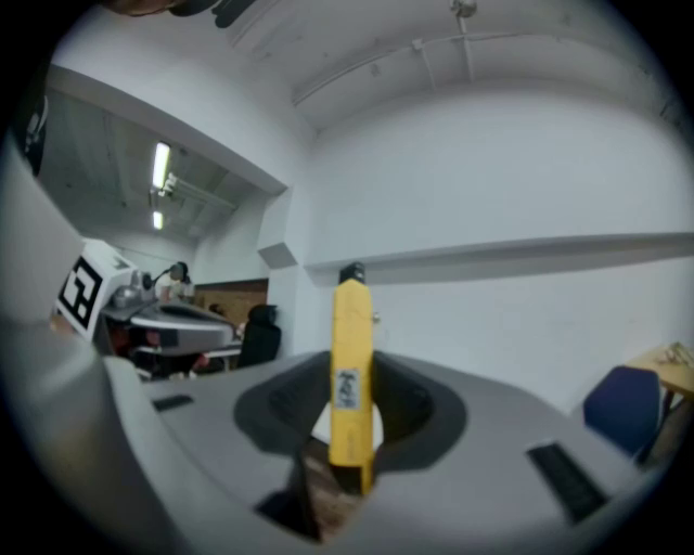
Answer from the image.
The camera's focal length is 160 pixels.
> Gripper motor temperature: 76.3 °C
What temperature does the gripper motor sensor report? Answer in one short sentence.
The gripper motor temperature is 76.3 °C.
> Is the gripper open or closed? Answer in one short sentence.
The gripper is closed around an object.
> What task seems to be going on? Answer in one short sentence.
The gripper seems to be holding up a yellow tool with a black tip, perhaps to move it somewhere.
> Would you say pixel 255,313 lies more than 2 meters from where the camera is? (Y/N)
N.
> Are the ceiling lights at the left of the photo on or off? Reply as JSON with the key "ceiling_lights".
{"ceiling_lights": "on"}
